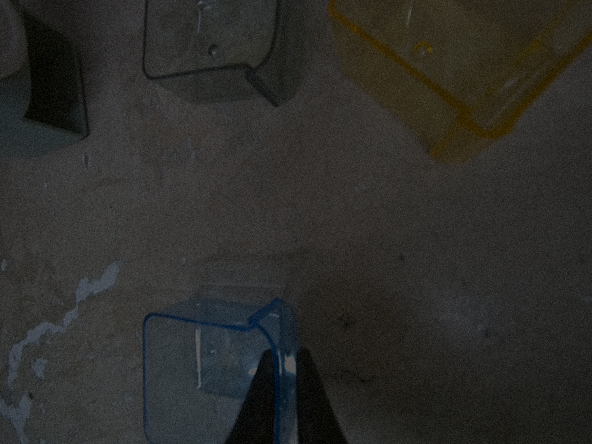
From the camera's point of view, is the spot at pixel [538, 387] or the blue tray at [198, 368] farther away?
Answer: blue tray at [198, 368]
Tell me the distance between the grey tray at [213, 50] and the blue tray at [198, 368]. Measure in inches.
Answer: 5.7
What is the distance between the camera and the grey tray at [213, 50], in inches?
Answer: 4.6
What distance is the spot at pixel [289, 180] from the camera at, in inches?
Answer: 4.3
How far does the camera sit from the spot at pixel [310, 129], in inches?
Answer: 4.2
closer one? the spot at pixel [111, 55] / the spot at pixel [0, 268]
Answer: spot at pixel [111, 55]
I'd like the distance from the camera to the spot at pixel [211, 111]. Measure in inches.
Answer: 4.6
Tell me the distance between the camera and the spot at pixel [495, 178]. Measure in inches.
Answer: 3.6
